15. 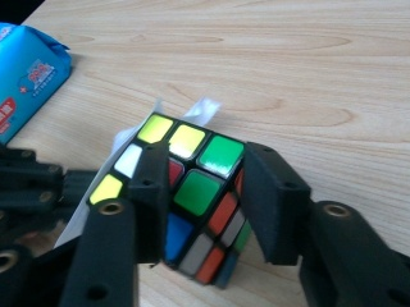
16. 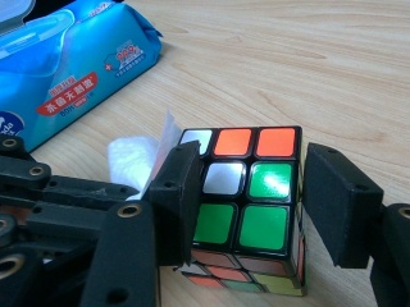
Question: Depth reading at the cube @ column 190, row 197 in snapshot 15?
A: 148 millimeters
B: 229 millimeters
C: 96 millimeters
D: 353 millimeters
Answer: C

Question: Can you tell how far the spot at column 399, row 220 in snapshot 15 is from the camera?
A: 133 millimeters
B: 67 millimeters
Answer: A

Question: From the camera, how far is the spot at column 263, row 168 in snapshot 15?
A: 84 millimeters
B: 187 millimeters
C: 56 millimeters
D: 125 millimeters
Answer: A

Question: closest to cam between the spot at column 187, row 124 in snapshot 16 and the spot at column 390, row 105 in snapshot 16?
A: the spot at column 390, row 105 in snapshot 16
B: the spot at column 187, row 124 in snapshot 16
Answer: A

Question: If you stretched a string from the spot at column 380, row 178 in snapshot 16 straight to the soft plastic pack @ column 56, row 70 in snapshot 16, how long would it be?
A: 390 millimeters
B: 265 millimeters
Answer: B

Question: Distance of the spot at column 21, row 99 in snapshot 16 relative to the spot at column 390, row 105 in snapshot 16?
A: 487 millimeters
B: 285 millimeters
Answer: B

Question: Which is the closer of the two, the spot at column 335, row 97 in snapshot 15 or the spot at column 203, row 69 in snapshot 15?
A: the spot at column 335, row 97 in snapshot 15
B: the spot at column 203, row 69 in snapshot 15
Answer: A

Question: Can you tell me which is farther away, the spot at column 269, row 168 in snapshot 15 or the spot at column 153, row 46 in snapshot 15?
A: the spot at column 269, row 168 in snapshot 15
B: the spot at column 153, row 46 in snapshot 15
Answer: B

